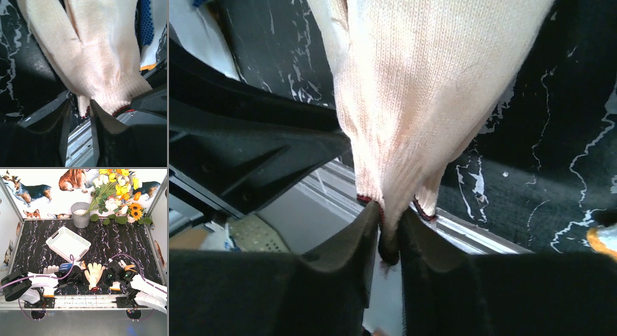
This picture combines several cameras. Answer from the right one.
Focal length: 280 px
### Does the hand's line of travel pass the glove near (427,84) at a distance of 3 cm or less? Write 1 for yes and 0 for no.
0

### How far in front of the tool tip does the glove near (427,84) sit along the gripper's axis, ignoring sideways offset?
2.0 cm.

